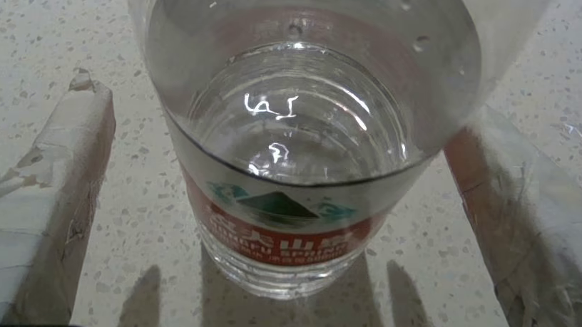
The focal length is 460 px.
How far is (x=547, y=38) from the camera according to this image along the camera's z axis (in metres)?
0.22

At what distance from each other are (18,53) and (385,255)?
18.2cm

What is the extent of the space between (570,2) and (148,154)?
21.2cm

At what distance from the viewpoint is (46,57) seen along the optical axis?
0.647 feet

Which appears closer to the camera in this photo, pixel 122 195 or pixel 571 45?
pixel 122 195

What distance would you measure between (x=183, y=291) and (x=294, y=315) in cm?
4.0

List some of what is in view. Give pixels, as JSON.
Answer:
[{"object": "bottle", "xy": [307, 107]}]

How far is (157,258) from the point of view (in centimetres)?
16.8

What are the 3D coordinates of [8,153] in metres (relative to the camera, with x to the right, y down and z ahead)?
(-0.116, -0.004, 0.178)

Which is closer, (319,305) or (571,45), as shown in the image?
(319,305)

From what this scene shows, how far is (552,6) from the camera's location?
22.9 centimetres

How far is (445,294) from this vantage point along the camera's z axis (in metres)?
0.17

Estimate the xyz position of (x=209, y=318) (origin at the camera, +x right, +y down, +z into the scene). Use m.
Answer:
(-0.029, 0.053, 0.161)

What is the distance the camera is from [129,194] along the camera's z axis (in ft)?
0.58

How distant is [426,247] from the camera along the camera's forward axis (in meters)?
0.18

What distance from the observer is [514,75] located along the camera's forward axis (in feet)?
0.69
